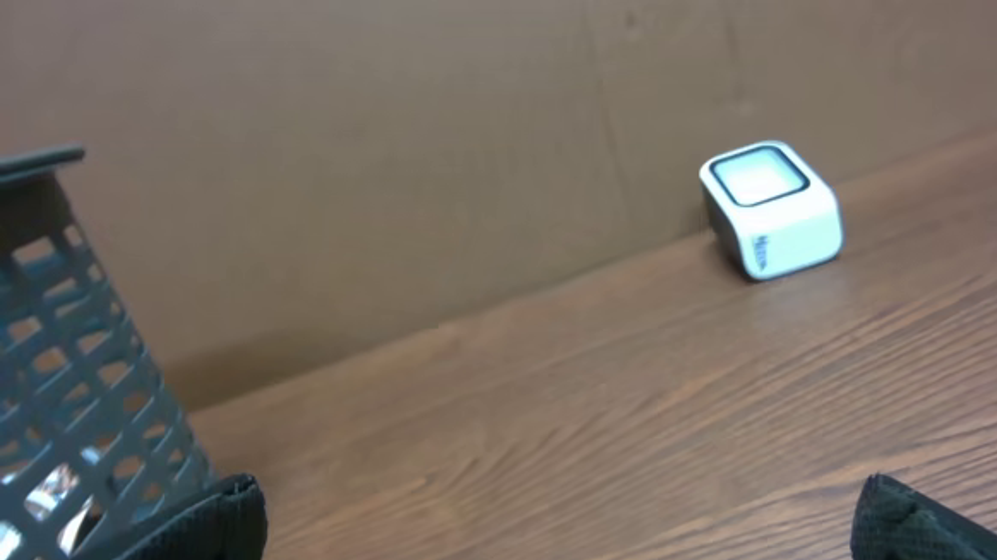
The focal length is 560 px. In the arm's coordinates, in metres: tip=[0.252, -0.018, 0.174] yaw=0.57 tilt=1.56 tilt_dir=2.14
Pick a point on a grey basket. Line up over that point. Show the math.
Grey basket: pixel (105, 461)
Going straight down, the gripper lands: below the image
Offset right in the image: about -0.255 m
Offset up in the image: about 0.149 m
Image right, in the arm's axes = (cos(yaw), sin(yaw)) = (cos(0.57), sin(0.57)) = (0.842, 0.540)
Image up, in the arm's axes = (-sin(yaw), cos(yaw)) = (-0.540, 0.842)
Move = offset right * image right + offset up * image up = -0.255 * (0.842, 0.540) + 0.149 * (-0.540, 0.842) = (-0.295, -0.012) m
Goal = tip + move = (0.252, -0.018) + (-0.295, -0.012) = (-0.043, -0.030) m
Length of the move = sqrt((-0.295)^2 + (-0.012)^2) = 0.295 m
Lined up before the move (within 0.02 m)? 0.295 >= 0.02, so no
